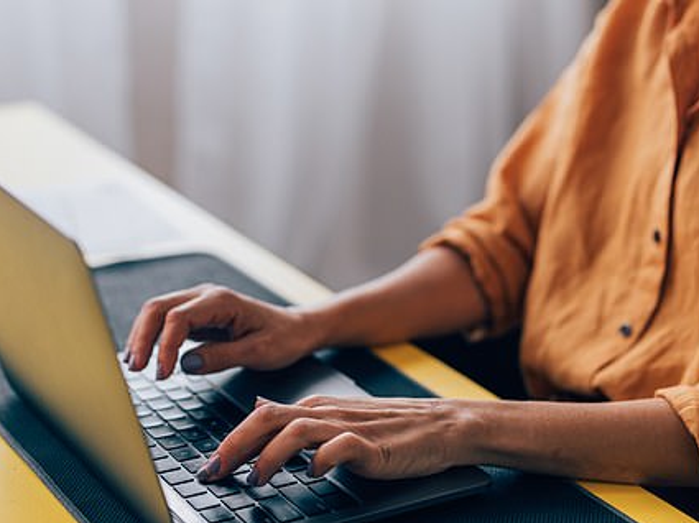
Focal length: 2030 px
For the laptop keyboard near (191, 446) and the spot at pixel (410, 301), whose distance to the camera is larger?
The spot at pixel (410, 301).
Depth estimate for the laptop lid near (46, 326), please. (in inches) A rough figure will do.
The laptop lid near (46, 326) sits about 52 in away.
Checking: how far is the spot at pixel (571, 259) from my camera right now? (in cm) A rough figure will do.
The spot at pixel (571, 259) sits about 174 cm away.
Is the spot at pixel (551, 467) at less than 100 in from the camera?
yes
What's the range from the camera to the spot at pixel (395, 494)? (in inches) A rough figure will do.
I'd say 53 in.
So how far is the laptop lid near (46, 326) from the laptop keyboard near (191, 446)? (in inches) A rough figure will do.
It comes to 6 in.
